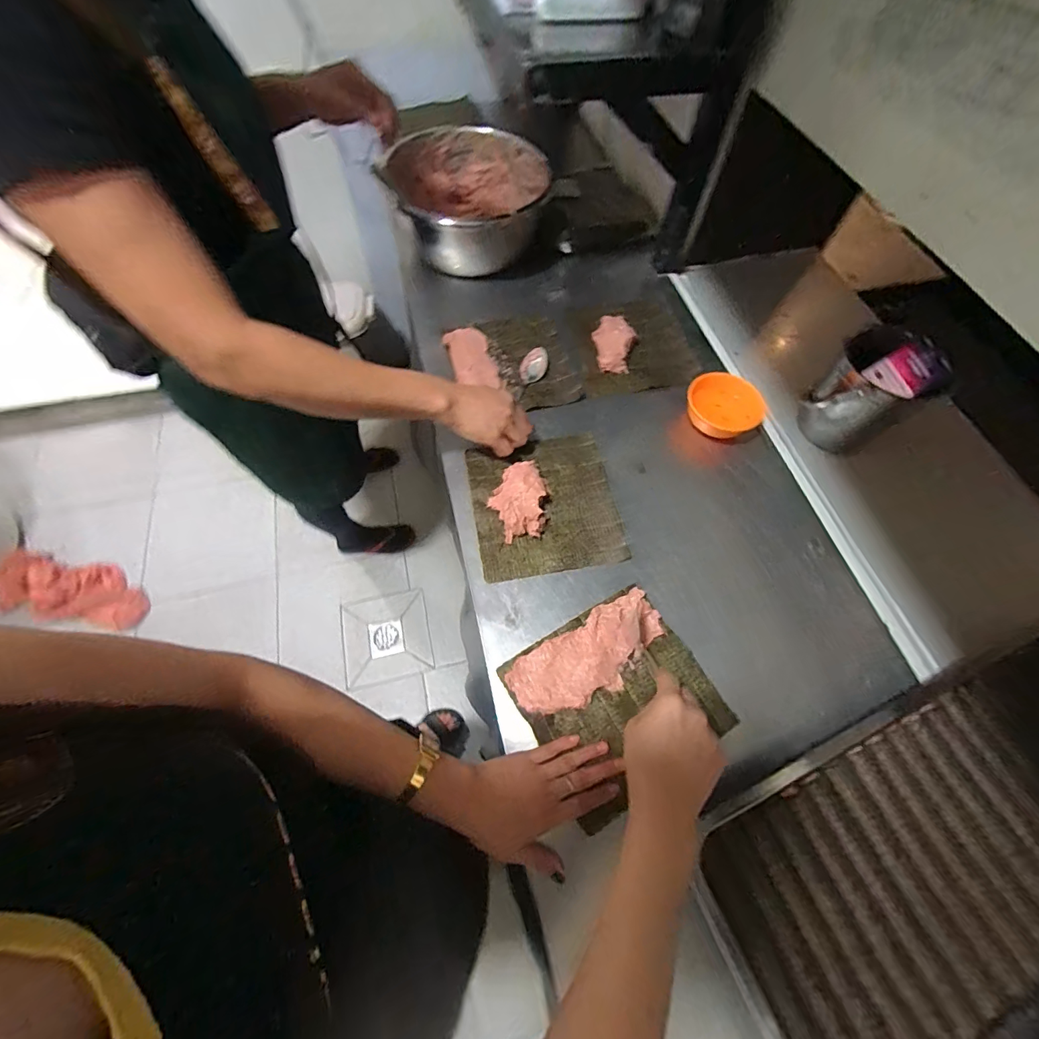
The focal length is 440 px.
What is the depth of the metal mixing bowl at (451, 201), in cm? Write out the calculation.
Endpoints: (375, 175), (552, 175)
Actual size ≈ 32.1 cm
Size in the image = 552 - 375 = 177 px
Distance from the camera = focal length × actual size / size in the image = 440 × 32.1 / 177 = 79.8 cm
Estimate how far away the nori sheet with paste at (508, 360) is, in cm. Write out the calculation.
Endpoints: (468, 327), (583, 396)
Actual size ≈ 21.6 cm
Size in the image = √((583 - 468)² + (396 - 327)²) = 134 px
Distance from the camera = focal length × actual size / size in the image = 440 × 21.6 / 134 = 70.9 cm
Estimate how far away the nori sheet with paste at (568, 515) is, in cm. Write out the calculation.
Endpoints: (474, 521), (614, 498)
Actual size ≈ 18.8 cm
Size in the image = √((614 - 474)² + (521 - 498)²) = 142 px
Distance from the camera = focal length × actual size / size in the image = 440 × 18.8 / 142 = 58.3 cm
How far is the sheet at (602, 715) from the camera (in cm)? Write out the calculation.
Endpoints: (514, 656), (623, 812)
Actual size ≈ 21.0 cm
Size in the image = √((623 - 514)² + (812 - 656)²) = 190 px
Distance from the camera = focal length × actual size / size in the image = 440 × 21.0 / 190 = 48.6 cm
